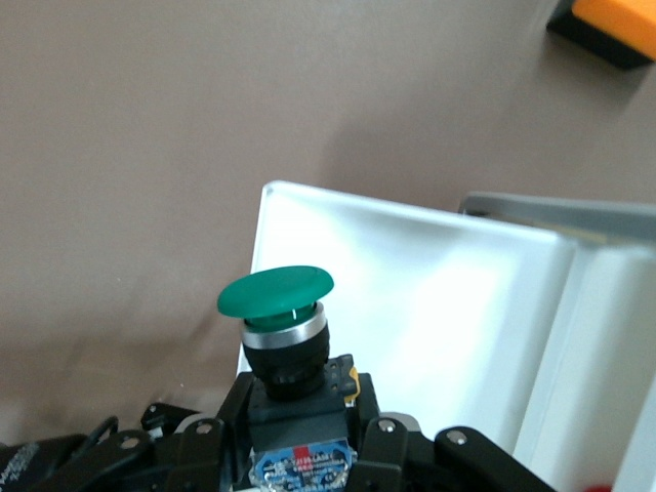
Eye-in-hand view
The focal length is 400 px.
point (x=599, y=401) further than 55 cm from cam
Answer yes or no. No.
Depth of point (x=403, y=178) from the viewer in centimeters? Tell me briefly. Roughly 31.8 cm.
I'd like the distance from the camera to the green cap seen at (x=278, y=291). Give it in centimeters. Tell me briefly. It's roughly 13.2 cm from the lens.
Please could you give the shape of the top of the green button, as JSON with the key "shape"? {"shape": "round, domed disc"}
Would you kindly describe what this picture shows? A gripper with a green mushroom-shaped button and a small blue circuit board is seen in front of white, open containers on a brownish surface, with part of an orange and black object in the top right corner.
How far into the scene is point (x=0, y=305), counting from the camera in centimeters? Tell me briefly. Looks like 33.6 cm.
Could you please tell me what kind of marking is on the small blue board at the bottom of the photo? White markings with a red patch
